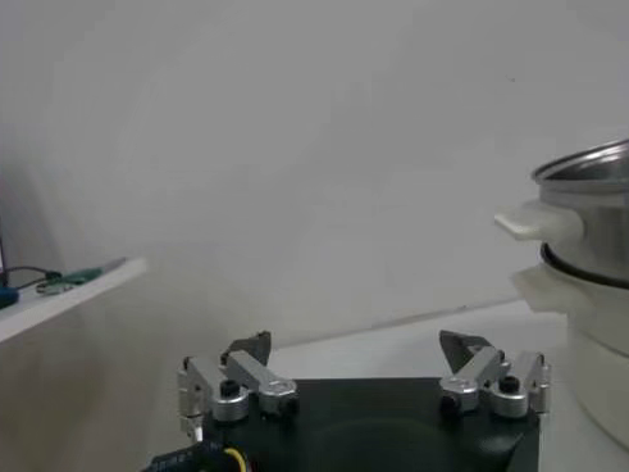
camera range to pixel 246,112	65.7 cm.
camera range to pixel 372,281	67.3 cm.
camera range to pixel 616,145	41.9 cm.
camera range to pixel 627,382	28.9 cm.
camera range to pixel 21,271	74.5 cm.
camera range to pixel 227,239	70.0 cm.
